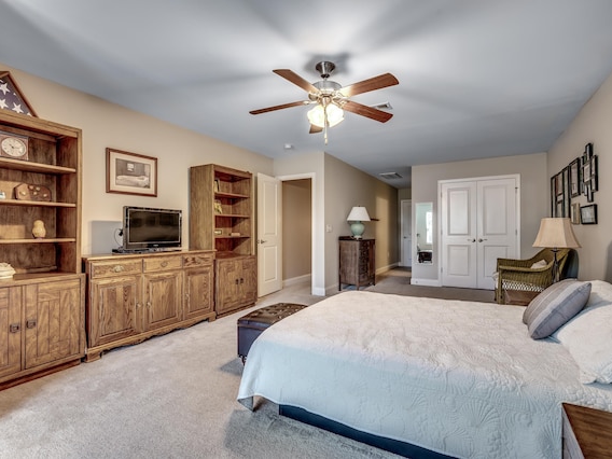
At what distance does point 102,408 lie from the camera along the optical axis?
198cm

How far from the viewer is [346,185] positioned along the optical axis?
6174mm

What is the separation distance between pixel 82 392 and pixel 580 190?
16.4 feet

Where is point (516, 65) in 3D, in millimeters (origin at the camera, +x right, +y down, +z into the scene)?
(1691, -1318, 2501)

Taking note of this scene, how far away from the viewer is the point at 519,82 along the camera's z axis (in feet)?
9.16

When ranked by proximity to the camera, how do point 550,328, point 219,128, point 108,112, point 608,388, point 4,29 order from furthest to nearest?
1. point 219,128
2. point 108,112
3. point 4,29
4. point 550,328
5. point 608,388

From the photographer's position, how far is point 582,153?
340cm

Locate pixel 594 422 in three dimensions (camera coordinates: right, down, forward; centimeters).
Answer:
(92, 61, 99)

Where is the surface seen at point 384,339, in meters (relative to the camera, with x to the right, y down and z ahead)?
(0.41, 0.58, 1.64)

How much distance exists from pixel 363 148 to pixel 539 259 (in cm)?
309

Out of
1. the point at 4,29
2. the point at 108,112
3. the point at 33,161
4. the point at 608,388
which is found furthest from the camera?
the point at 108,112

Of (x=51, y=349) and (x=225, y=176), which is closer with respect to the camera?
(x=51, y=349)

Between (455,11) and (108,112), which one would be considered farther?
(108,112)

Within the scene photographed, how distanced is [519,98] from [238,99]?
2.84 metres

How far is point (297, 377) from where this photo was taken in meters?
1.62

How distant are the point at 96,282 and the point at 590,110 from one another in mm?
4965

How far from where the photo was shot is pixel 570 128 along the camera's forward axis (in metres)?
3.87

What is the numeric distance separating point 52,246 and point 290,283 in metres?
4.06

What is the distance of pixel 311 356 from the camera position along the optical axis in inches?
63.0

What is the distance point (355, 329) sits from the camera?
182 cm

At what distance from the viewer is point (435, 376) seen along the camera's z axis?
133 cm

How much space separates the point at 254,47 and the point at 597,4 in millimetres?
2121

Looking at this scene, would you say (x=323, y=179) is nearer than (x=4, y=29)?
No
